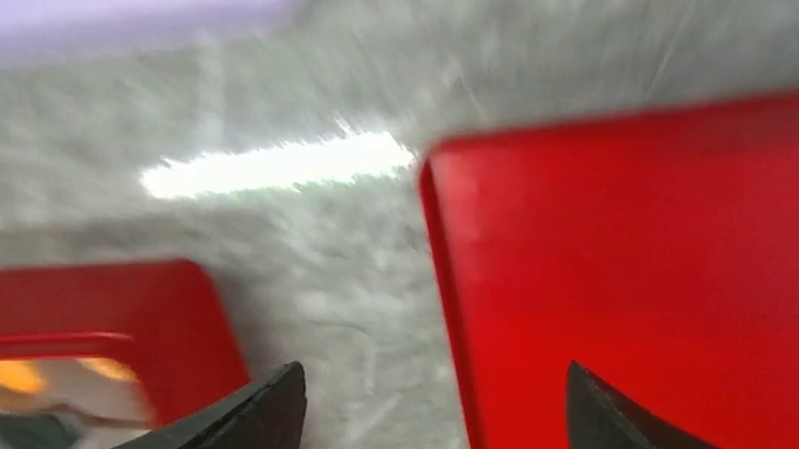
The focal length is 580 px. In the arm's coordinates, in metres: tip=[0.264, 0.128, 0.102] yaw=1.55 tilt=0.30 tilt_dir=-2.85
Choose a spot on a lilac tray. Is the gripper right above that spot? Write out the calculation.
Lilac tray: pixel (38, 9)
Spot straight below the gripper: (463, 223)
Gap right in the image ~ -0.146 m
Gap up in the image ~ 0.076 m
Image right, in the arm's axes = (cos(yaw), sin(yaw)) = (cos(1.55), sin(1.55)) = (0.021, 1.000)
Image up, in the arm's axes = (-sin(yaw), cos(yaw)) = (-1.000, 0.021)
Move = gap right * image right + gap up * image up = -0.146 * (0.021, 1.000) + 0.076 * (-1.000, 0.021) = (-0.079, -0.144) m
Goal = tip + move = (0.264, 0.128) + (-0.079, -0.144) = (0.185, -0.016) m
Distance to move = sqrt((-0.079)**2 + (-0.144)**2) = 0.164 m
Lined up (within 0.02 m)? 0.164 >= 0.02, so no
